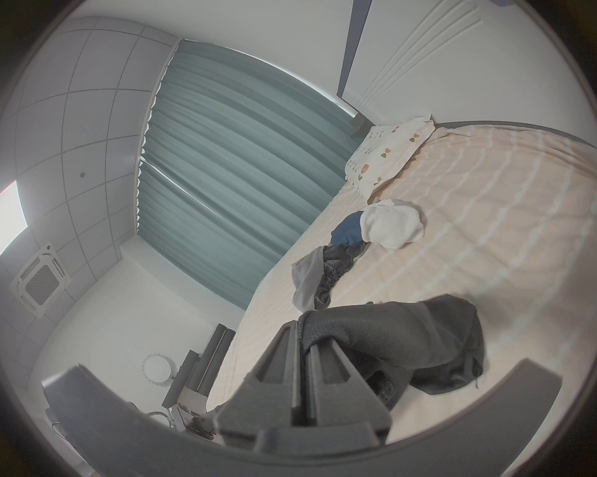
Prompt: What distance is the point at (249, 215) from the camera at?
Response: 1.81 meters

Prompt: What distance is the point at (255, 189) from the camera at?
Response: 1.65 meters

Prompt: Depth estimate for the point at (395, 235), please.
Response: 0.33 meters

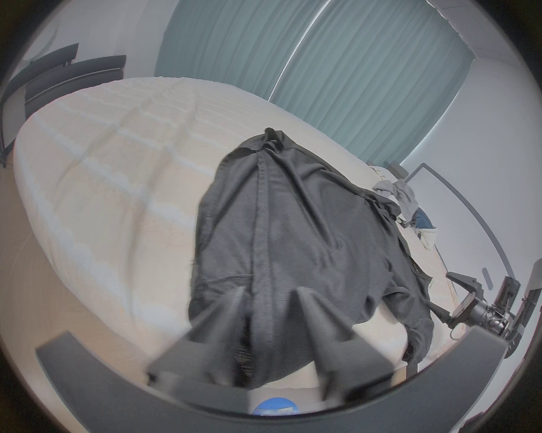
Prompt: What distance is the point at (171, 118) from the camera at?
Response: 0.20 meters

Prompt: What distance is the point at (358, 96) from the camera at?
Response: 1.05 meters

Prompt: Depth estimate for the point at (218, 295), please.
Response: 0.09 meters

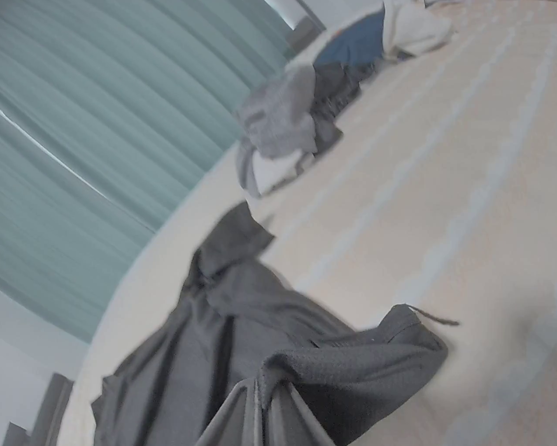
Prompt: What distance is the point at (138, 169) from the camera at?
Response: 1.36 meters

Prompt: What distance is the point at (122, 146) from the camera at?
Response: 1.27 meters

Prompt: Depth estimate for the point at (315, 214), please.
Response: 0.24 meters

